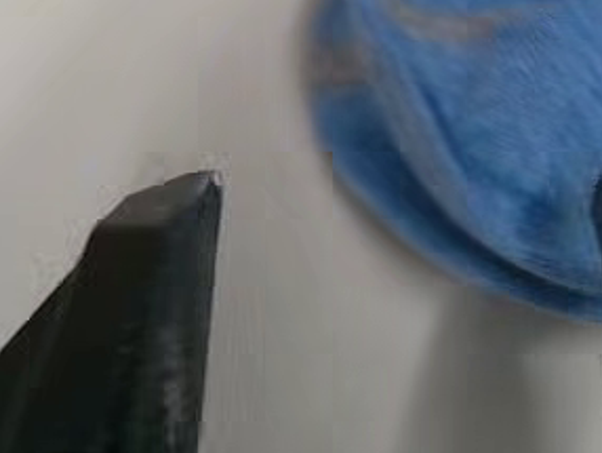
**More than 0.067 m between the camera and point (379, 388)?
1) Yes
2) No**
1

